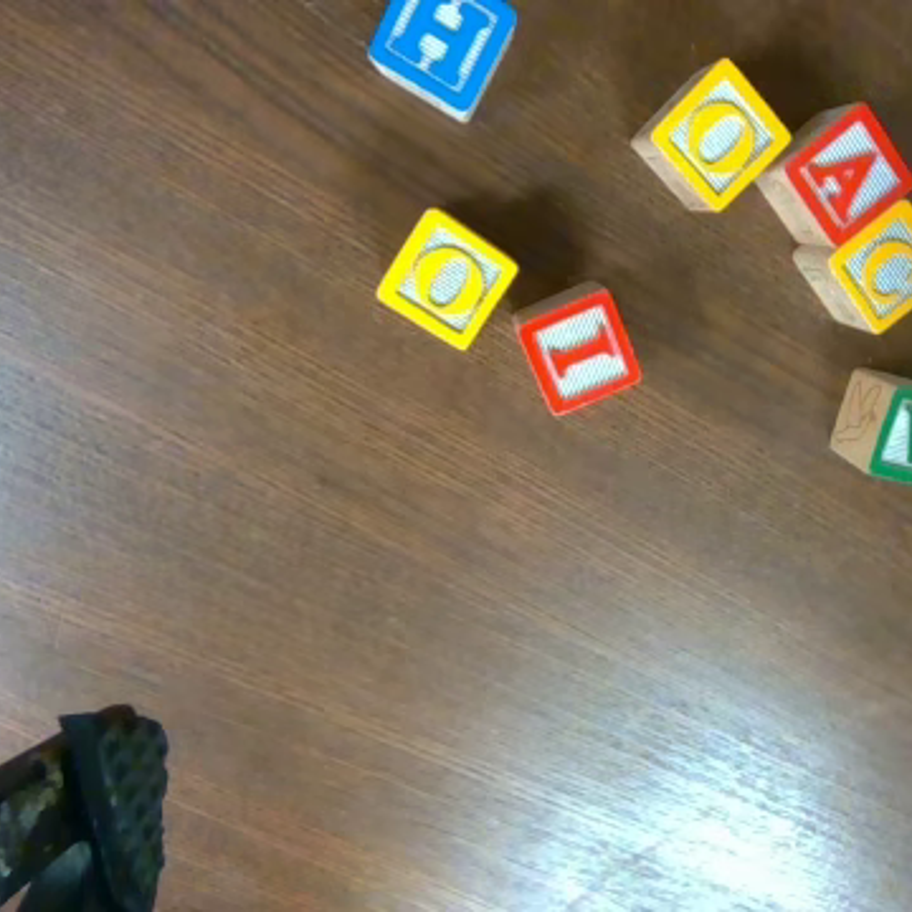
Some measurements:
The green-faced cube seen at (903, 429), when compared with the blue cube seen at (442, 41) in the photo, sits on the right.
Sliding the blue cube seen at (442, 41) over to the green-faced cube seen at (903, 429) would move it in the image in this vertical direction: down.
